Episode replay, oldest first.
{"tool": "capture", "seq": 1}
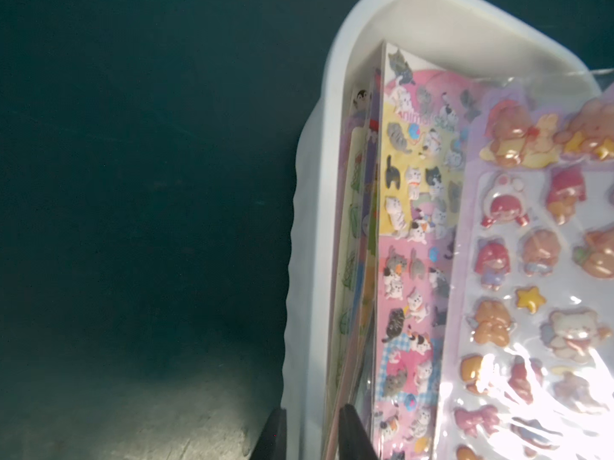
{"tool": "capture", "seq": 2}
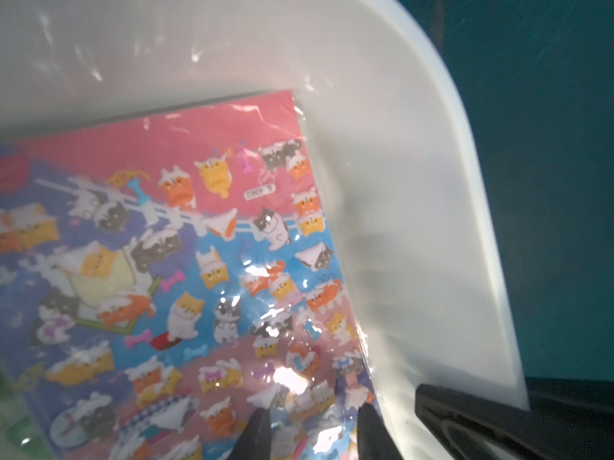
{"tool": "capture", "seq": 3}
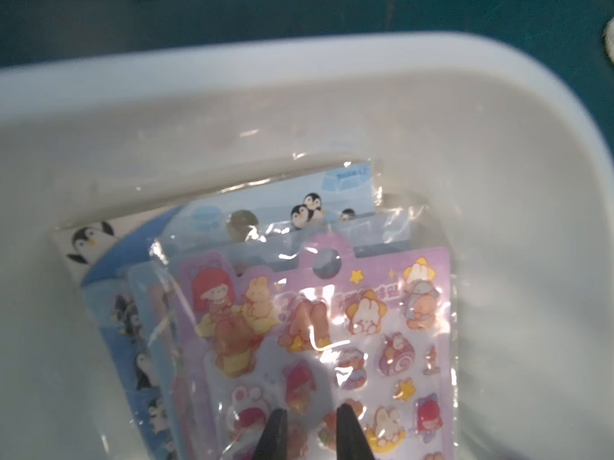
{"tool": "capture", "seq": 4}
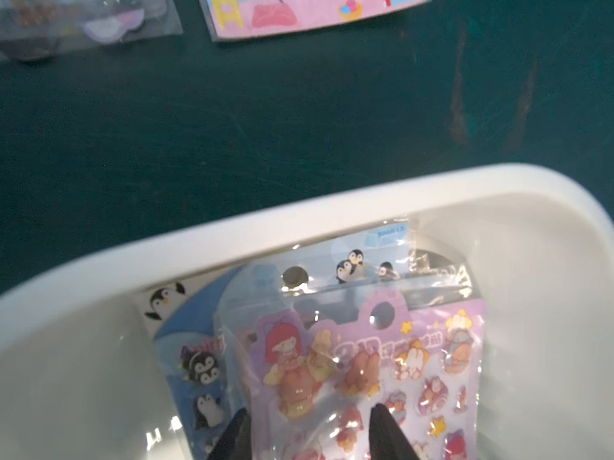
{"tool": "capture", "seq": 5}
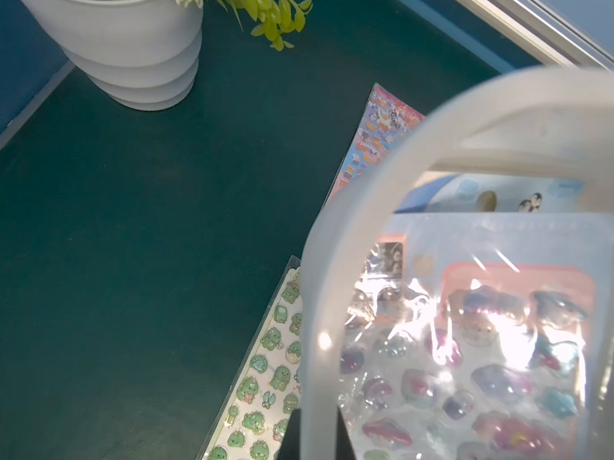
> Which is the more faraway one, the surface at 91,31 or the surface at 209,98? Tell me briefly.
Looks like the surface at 209,98.
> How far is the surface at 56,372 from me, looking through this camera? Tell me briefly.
The surface at 56,372 sits about 8.5 inches away.
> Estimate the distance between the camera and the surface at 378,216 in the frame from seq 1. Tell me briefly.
Its depth is about 4.4 inches.
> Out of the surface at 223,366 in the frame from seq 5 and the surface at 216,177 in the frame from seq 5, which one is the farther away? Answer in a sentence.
The surface at 216,177 in the frame from seq 5 is farther.
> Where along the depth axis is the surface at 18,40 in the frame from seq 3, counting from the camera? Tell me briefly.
It's about 4.0 inches away.
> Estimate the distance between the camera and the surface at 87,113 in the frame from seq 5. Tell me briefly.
10.5 inches.
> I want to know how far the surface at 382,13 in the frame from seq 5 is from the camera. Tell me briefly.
Looks like 14.9 inches.
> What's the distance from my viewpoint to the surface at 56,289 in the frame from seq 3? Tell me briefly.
Looks like 3.6 inches.
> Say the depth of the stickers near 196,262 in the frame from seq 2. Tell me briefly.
The depth is 3.4 inches.
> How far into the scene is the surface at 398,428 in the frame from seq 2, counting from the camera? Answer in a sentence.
The camera is 5.4 inches from the surface at 398,428 in the frame from seq 2.
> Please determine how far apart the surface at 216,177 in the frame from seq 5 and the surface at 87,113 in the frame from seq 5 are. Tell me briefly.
About 4.8 inches apart.
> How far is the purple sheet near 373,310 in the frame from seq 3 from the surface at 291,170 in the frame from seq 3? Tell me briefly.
About 2.2 inches apart.
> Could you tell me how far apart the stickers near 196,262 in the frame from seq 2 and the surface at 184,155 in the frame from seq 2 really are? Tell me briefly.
My estimate is 1.1 inches.
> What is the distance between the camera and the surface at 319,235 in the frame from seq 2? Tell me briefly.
The depth is 3.9 inches.
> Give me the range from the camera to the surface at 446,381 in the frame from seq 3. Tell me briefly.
About 4.3 inches from the camera.
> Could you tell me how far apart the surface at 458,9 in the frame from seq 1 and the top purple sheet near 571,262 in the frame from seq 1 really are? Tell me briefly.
Roughly 3.8 inches.
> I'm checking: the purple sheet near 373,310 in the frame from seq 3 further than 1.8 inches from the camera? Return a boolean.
true
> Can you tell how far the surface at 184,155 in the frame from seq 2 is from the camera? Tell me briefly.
I'd say 3.2 inches.
